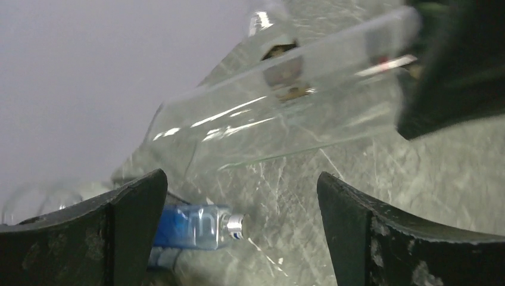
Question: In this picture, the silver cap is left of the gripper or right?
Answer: left

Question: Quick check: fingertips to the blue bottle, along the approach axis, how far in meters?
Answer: approximately 0.055 meters

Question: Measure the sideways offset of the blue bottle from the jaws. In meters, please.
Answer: left: 0.063 meters

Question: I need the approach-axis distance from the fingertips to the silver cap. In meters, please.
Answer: approximately 0.058 meters

